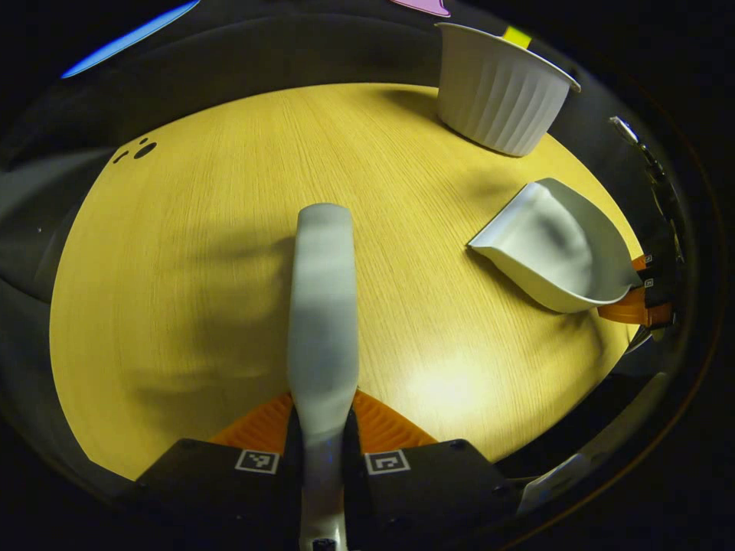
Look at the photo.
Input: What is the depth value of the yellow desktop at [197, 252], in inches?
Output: 7.3
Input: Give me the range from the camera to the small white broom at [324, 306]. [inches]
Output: 4.5
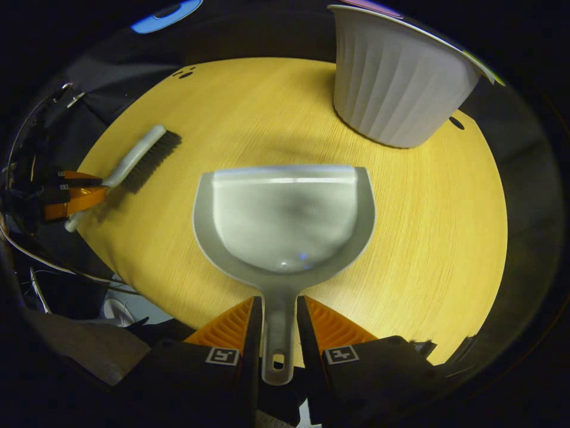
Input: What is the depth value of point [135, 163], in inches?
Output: 8.4
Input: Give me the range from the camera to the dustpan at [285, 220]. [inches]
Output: 7.6
